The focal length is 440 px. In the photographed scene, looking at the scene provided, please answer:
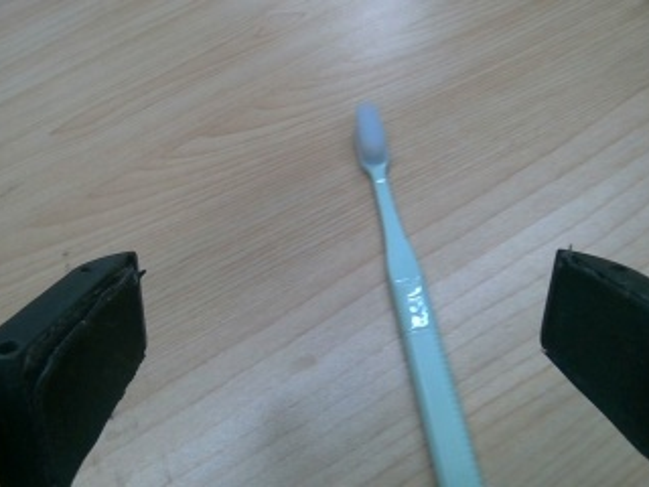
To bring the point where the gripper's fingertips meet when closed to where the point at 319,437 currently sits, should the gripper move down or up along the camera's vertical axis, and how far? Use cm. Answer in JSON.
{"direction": "down", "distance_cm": 5.7}

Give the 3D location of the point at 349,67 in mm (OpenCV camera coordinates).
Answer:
(13, -91, 229)

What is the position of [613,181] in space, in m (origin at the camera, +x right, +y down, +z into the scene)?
(0.114, -0.025, 0.182)

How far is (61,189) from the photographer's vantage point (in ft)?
0.693

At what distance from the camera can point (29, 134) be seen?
23.3 centimetres

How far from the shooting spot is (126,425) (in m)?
0.154

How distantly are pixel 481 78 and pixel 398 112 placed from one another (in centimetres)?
4.4

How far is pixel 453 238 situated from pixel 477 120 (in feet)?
0.205

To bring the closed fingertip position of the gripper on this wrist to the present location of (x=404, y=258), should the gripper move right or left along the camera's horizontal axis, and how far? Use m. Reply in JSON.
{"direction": "right", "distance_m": 0.029}

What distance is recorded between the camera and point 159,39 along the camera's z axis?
0.849ft

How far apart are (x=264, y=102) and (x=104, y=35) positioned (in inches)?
5.12

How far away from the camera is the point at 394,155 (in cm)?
20.0

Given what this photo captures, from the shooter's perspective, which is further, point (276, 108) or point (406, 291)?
point (276, 108)

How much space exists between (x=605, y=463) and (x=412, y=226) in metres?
0.098

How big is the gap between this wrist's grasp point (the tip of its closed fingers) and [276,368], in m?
0.062

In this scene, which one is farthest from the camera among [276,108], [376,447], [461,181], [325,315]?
[276,108]

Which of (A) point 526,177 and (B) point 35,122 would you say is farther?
(B) point 35,122

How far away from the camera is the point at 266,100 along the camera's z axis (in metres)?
0.224

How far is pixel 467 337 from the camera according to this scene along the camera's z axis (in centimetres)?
15.8

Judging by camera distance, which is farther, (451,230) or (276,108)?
(276,108)

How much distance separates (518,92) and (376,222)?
3.71 inches

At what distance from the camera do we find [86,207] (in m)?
0.204

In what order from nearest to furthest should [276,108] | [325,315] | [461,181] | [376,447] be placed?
1. [376,447]
2. [325,315]
3. [461,181]
4. [276,108]

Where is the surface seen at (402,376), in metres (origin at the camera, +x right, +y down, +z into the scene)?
(0.027, 0.046, 0.154)

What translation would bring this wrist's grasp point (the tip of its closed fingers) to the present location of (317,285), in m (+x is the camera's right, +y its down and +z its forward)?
(-0.005, 0.009, 0.060)

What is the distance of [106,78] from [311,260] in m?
0.174

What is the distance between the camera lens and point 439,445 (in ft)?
0.457
